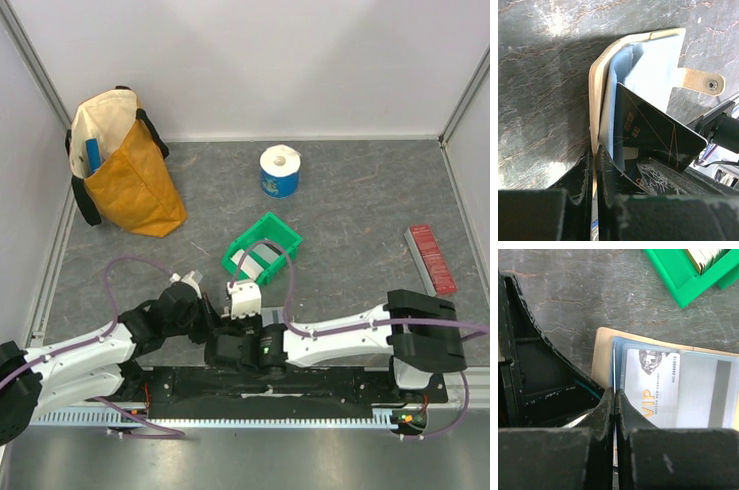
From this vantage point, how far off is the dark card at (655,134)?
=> 0.124 m.
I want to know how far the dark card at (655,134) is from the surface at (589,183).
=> 0.052 m.
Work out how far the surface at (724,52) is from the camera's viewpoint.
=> 0.355 m.
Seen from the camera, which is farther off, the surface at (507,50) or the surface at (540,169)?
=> The surface at (540,169).
